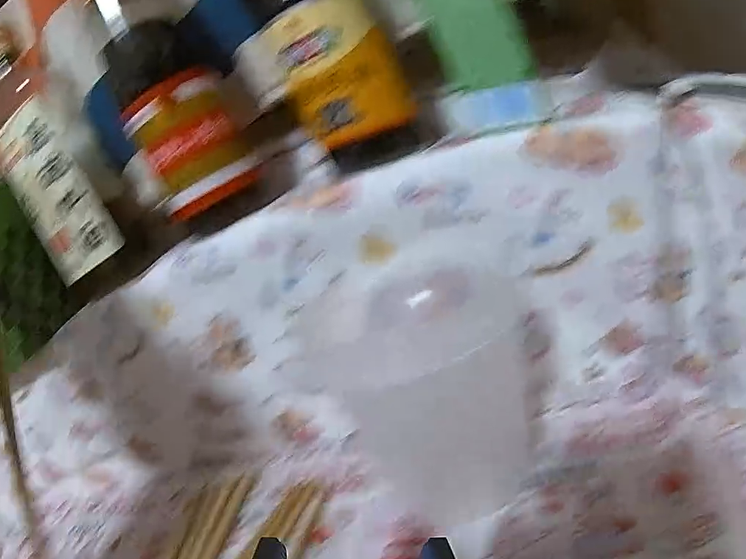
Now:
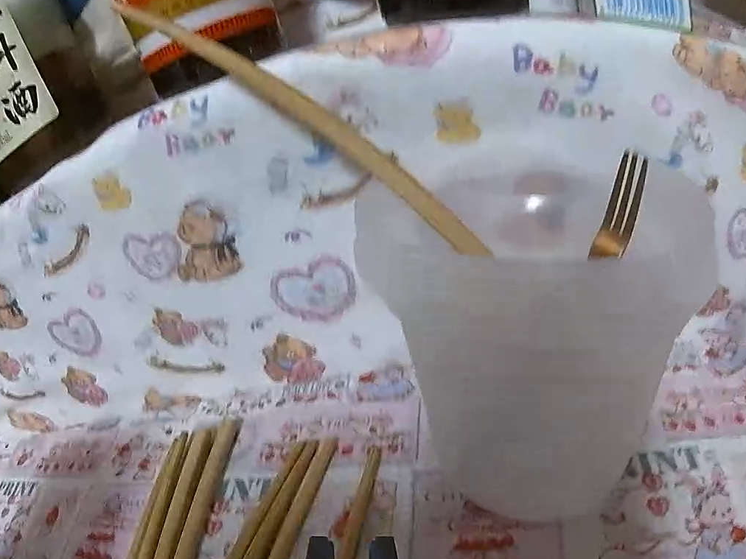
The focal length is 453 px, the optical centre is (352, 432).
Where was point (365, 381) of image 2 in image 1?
[349, 438]
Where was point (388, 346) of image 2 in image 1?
hidden
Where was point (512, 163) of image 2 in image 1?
[418, 269]
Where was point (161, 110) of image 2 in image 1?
[187, 255]
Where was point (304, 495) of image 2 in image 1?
[291, 521]
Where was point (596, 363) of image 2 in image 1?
[414, 395]
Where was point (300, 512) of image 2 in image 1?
[286, 533]
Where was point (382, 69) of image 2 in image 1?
[320, 218]
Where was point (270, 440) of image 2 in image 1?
[276, 485]
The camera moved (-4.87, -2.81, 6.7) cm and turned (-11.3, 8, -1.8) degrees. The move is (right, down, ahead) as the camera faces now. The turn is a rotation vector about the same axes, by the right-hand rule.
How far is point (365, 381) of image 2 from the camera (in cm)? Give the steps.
Match in image 1: (349, 438)
Lens distortion: small
With the camera's turn undone = (349, 438) rotated by (11.3, -8, 1.8) degrees = (286, 346)
Parallax in x = 286 - 365 = -79 px
Pixels from centre = 286 - 352 = -66 px
Depth = (focal length · move right - pixels from centre · move ahead) / parallax = (453 · (-4.87) - (-66) · 6.7) / (-79) = (-2206.11 - (-442.2)) / (-79) = -1763.91 / (-79) = 22.3 cm
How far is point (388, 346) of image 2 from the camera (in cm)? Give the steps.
Match in image 1: hidden, so can't triangulate
Depth by eye ≈ 20.9 cm
